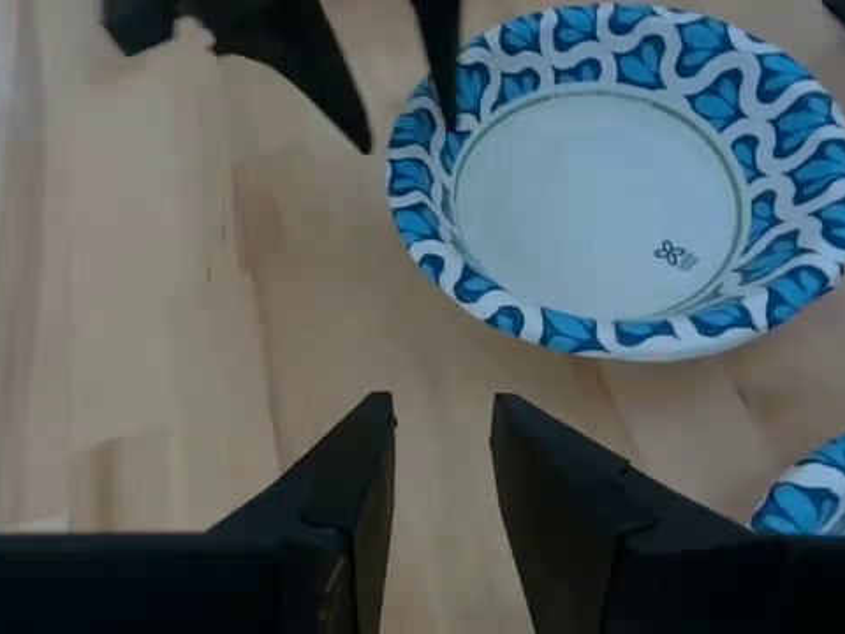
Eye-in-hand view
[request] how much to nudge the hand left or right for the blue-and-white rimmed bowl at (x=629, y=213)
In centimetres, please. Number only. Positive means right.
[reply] 9.3
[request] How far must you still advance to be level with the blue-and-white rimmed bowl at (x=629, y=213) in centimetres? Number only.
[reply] 16.8
